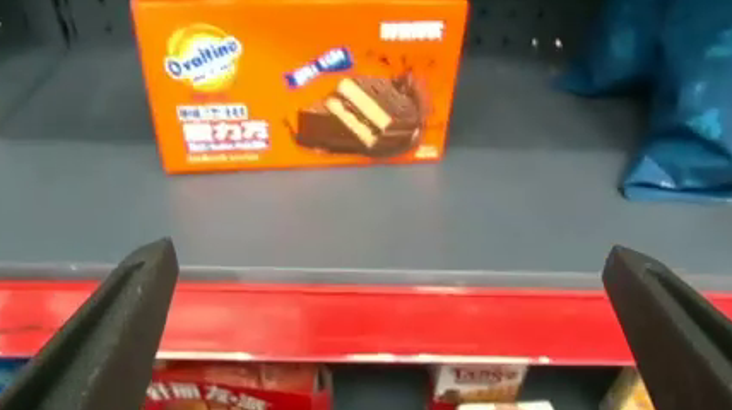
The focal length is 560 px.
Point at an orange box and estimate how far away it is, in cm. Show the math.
Pixel: (298, 72)
Edges: (144, 74), (455, 74)
Size in pixels = 455 − 144 = 311 px
Physical size ≈ 18.2 cm
Depth = focal length × physical size / size in pixels = 560 × 18.2 / 311 = 32.8 cm
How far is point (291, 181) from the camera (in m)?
0.355
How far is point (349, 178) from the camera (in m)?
0.363
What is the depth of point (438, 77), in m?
0.346
